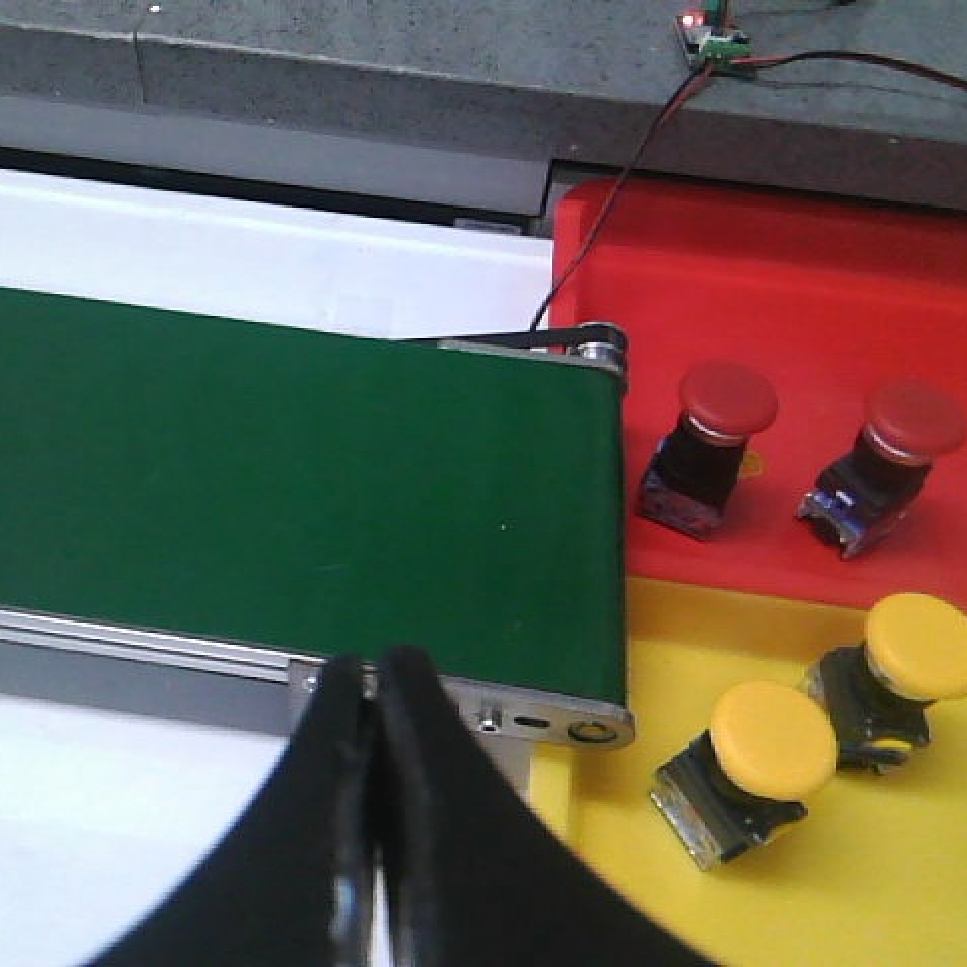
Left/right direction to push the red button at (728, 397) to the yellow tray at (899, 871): right.
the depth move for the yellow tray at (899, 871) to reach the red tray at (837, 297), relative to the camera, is farther
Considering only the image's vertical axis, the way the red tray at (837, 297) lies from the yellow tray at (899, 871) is up.
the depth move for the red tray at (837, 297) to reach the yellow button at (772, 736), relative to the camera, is closer
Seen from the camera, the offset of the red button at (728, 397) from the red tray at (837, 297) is 11.1 cm left, 6.4 cm down and 15.1 cm back.
